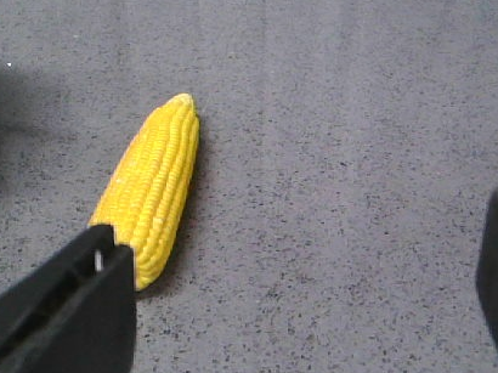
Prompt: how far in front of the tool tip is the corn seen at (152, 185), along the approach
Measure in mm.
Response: approx. 230 millimeters

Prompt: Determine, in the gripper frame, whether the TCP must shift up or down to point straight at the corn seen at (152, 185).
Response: down

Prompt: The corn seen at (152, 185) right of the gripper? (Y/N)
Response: N

